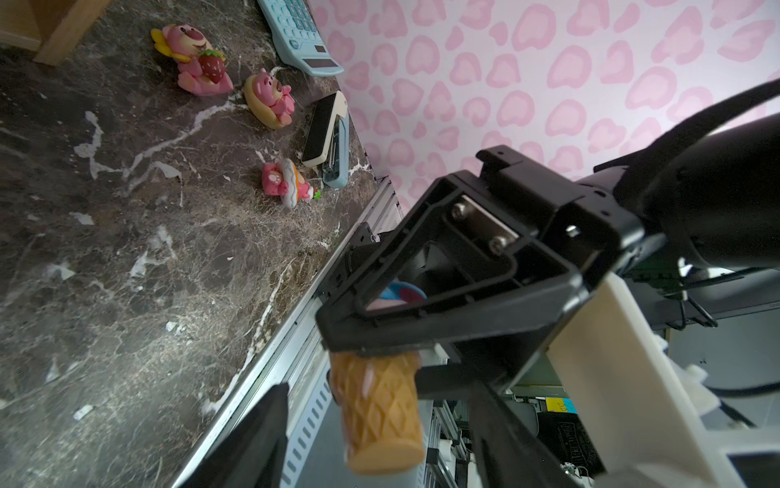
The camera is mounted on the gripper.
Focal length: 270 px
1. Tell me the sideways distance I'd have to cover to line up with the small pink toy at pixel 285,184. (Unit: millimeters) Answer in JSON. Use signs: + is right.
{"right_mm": -110}
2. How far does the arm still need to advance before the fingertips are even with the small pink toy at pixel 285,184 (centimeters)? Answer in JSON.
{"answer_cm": 24.7}
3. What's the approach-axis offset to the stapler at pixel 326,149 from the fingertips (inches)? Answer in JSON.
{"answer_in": 13.8}
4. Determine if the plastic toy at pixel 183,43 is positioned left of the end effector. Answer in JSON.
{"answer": true}
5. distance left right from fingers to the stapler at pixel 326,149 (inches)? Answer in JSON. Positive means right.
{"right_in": -3.1}
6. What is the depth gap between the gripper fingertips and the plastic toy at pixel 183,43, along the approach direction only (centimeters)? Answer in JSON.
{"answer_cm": 23.0}
